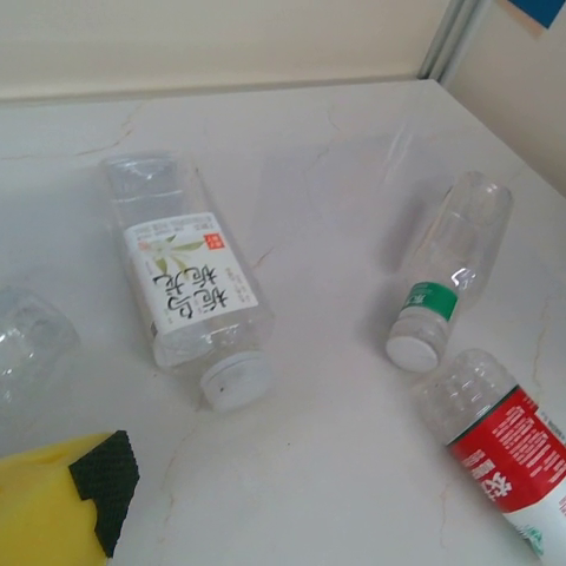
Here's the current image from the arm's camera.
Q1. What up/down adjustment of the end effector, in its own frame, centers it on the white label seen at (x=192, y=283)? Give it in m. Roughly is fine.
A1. down by 0.05 m

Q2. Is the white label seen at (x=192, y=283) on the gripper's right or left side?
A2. left

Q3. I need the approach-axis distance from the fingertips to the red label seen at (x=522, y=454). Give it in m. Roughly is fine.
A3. 0.13 m

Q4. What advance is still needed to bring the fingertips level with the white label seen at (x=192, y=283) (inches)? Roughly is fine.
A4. 7 in

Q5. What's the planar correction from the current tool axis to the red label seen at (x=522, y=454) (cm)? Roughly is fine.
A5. right by 10 cm and down by 13 cm

